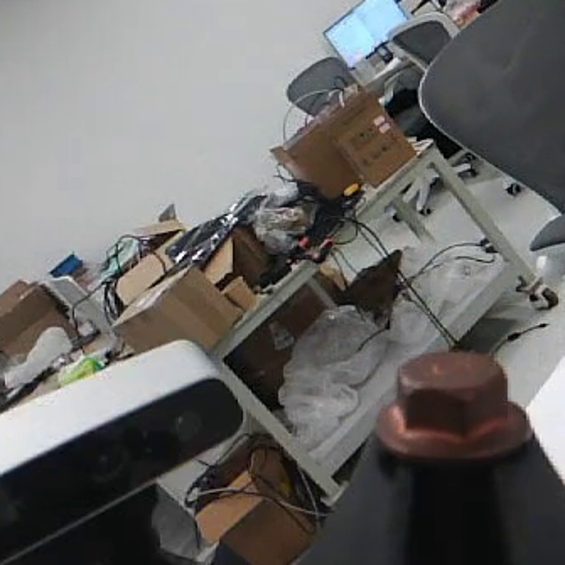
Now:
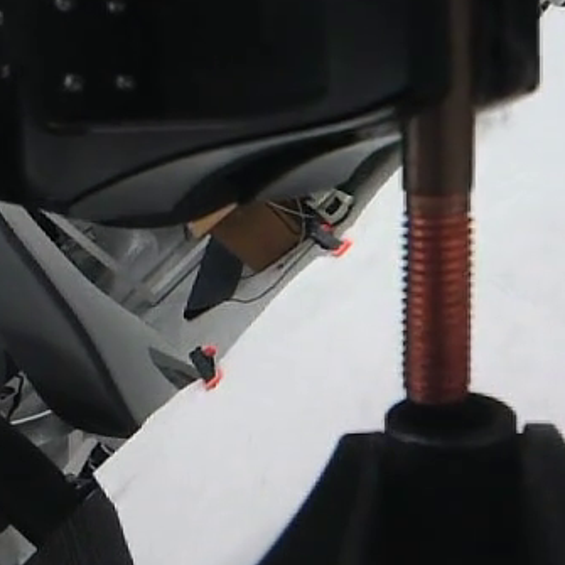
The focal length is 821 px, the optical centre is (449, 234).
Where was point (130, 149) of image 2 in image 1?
moved
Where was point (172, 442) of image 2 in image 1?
out of view
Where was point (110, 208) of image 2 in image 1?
moved
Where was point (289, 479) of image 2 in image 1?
out of view
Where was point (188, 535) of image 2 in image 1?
out of view
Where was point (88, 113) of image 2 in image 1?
moved
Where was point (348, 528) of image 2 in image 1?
on the gripper
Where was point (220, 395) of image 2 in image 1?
out of view
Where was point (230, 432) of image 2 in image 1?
out of view
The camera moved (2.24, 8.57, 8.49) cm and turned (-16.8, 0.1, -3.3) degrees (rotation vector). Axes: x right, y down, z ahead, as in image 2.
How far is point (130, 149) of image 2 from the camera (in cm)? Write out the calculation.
Same point in image 1: it moved, so can't triangulate
Depth by eye ~ 12.7 cm
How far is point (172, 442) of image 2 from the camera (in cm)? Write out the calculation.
Same point in image 1: out of view, so can't triangulate
Depth by eye ~ 61.0 cm
